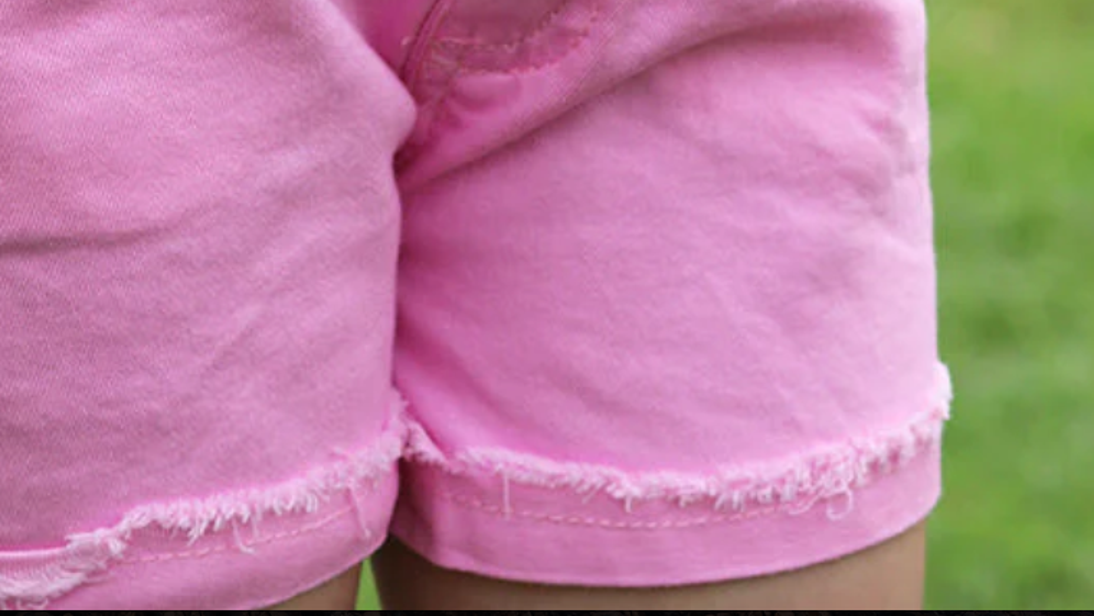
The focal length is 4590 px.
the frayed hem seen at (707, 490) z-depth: 99 cm
